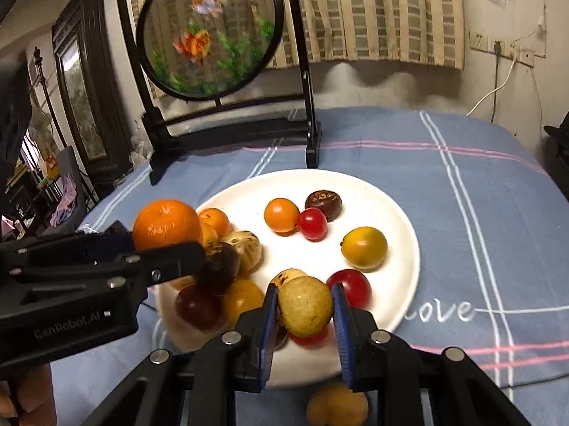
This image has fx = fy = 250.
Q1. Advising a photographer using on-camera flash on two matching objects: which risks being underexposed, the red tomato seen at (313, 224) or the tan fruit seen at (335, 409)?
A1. the red tomato

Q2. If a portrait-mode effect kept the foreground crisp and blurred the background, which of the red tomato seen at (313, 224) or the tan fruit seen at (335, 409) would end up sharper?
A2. the tan fruit

